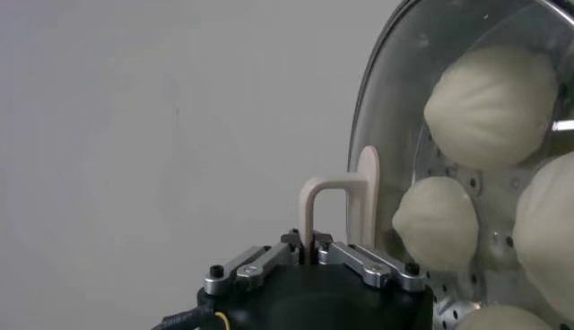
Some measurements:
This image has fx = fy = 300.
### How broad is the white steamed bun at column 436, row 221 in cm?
Approximately 5.9 centimeters

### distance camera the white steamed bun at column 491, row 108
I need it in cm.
Approximately 16.1 centimeters

